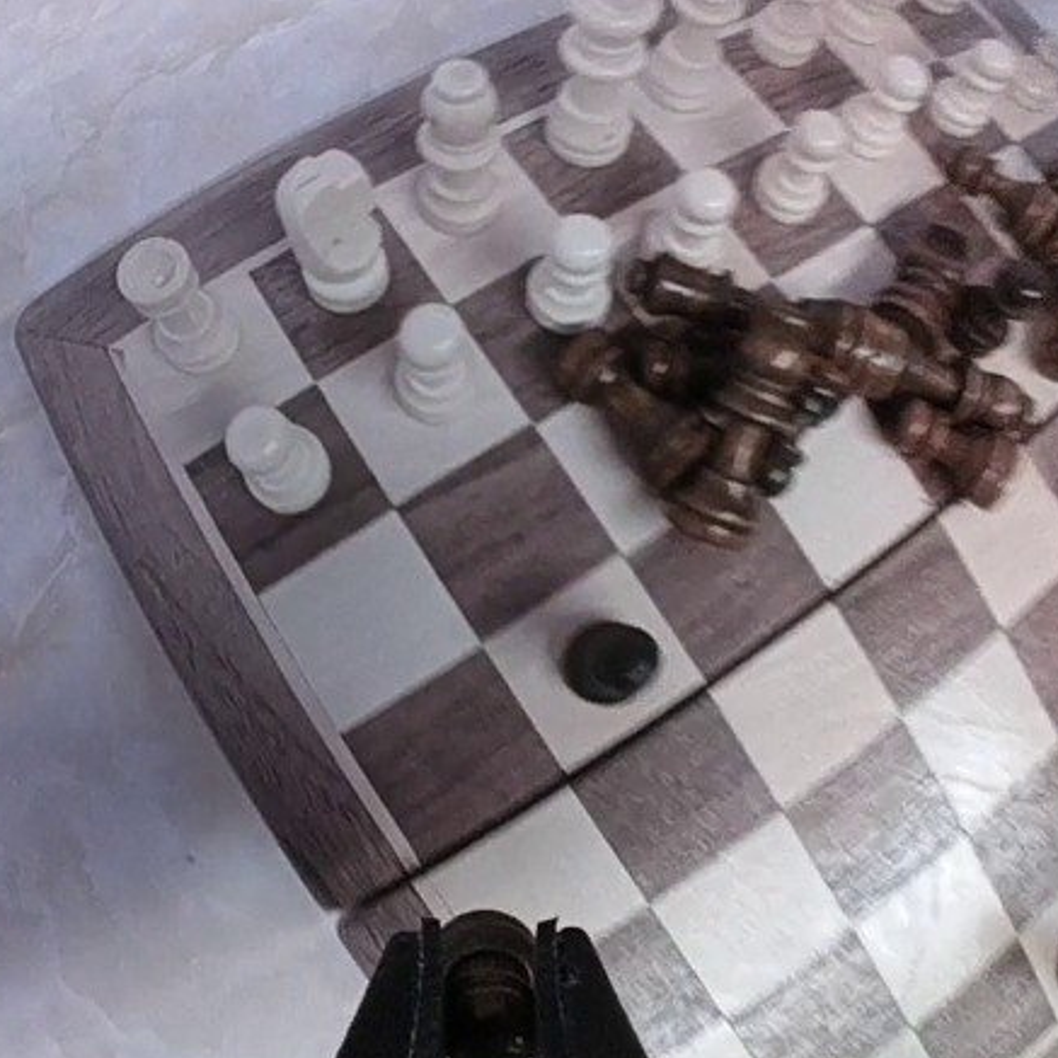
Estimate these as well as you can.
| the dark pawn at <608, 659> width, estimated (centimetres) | 1.7 |
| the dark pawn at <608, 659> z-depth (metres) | 0.148 |
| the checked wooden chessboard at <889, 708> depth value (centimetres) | 15.2 |
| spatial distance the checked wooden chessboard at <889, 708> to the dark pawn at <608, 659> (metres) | 0.059 |
